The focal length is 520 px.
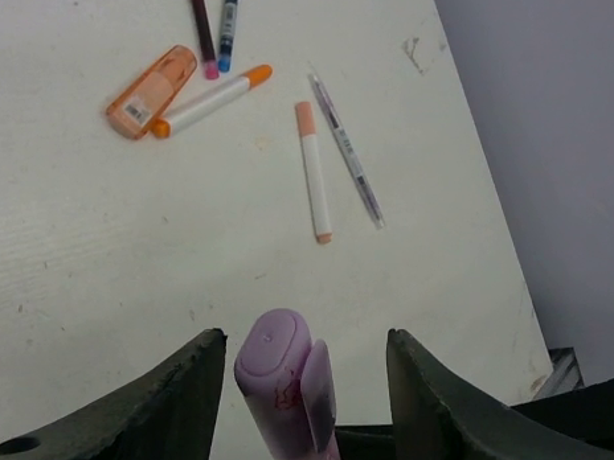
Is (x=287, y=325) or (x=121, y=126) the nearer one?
(x=287, y=325)

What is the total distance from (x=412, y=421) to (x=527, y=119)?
64.1cm

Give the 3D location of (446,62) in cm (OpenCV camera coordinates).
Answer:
(17.4, -20.8, 64.0)

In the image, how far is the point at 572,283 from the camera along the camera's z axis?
669 mm

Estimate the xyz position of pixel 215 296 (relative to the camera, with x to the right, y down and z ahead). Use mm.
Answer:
(-63, 46, 360)

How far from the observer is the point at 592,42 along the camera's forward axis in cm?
58.5

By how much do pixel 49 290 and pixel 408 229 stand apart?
334 millimetres

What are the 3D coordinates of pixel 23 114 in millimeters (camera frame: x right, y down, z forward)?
(-162, -66, 307)

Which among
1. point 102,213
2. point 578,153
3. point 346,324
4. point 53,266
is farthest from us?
point 578,153

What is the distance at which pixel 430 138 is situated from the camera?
57.9 centimetres

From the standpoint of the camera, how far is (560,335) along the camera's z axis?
698 millimetres

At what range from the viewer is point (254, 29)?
0.44m

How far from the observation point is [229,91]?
39.7 cm

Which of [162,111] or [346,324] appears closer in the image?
[162,111]

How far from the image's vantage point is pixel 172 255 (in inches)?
13.64

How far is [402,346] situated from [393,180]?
0.41 metres

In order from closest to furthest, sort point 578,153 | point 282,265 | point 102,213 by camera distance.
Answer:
point 102,213, point 282,265, point 578,153

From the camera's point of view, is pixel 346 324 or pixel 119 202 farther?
pixel 346 324

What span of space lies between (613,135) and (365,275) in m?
0.37

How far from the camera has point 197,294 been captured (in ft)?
1.16

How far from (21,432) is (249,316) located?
155 mm

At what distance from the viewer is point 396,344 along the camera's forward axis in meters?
0.13

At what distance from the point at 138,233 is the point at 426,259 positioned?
11.89 inches
